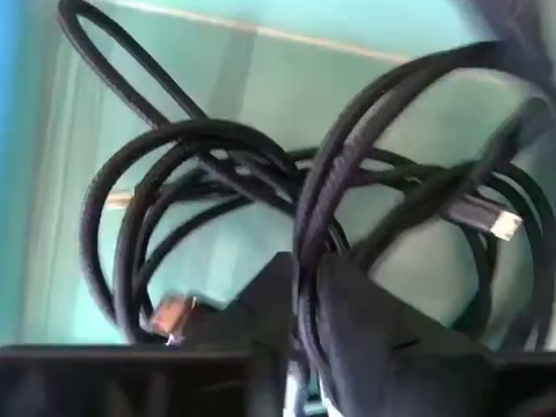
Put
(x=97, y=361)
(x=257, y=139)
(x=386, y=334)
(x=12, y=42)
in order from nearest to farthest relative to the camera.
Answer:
(x=97, y=361) → (x=386, y=334) → (x=257, y=139) → (x=12, y=42)

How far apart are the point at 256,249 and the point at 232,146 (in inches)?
2.37

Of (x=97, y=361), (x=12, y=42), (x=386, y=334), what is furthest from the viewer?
(x=12, y=42)

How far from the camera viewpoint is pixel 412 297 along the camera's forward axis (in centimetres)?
17.3

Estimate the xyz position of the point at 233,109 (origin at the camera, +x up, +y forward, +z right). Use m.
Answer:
(0.042, 0.161, -0.019)

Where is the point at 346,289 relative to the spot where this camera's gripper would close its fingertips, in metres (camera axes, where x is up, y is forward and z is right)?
(0.003, -0.027, 0.006)

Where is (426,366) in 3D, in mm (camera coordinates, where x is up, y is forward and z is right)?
(-21, 49, 20)

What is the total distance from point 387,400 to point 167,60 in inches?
5.92

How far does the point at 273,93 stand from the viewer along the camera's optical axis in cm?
16.1

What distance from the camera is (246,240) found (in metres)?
0.17

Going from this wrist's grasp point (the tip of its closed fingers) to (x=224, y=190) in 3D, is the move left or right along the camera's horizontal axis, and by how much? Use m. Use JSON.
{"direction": "left", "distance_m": 0.031}

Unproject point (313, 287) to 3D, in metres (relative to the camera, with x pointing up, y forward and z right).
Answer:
(-0.022, 0.102, 0.010)

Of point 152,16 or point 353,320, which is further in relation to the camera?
point 152,16

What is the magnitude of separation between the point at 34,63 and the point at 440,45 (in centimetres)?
17.0

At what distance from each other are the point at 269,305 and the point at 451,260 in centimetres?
12.7

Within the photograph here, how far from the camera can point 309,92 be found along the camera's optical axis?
162mm

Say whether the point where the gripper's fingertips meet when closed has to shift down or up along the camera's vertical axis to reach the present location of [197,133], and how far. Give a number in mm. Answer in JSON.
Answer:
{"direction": "up", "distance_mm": 43}

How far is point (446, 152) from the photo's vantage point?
0.17 meters

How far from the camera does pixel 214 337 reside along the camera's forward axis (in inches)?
2.37

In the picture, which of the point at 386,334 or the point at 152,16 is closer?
the point at 386,334

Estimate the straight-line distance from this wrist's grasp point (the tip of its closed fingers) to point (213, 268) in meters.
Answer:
0.07

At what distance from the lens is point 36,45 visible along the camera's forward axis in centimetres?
15.0

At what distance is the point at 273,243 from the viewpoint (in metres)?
0.17

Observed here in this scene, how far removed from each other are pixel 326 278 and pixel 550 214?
0.12 m

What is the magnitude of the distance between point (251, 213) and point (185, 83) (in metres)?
0.06

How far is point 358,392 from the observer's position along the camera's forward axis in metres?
0.07

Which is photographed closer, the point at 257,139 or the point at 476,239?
the point at 257,139
